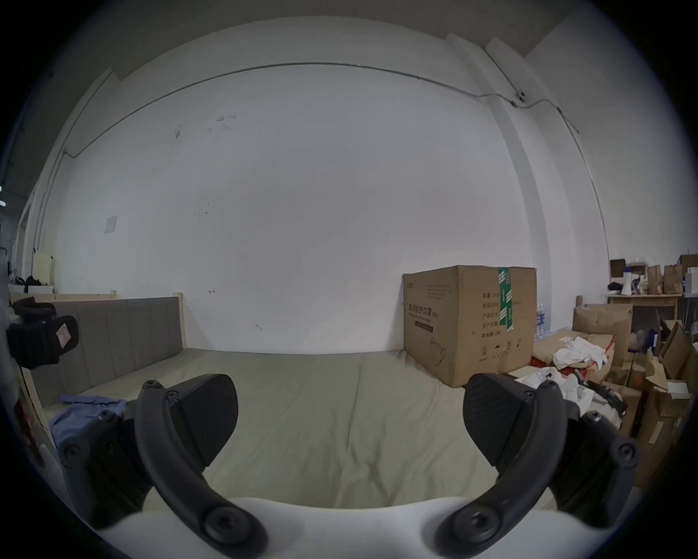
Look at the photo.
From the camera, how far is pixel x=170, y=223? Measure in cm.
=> 113.8 centimetres
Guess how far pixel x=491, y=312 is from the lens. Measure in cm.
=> 72.1 centimetres
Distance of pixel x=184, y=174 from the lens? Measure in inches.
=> 45.7 inches
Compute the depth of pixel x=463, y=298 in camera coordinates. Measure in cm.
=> 71.3 centimetres
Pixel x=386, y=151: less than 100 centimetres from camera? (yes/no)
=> no
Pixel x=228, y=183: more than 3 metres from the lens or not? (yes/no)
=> no
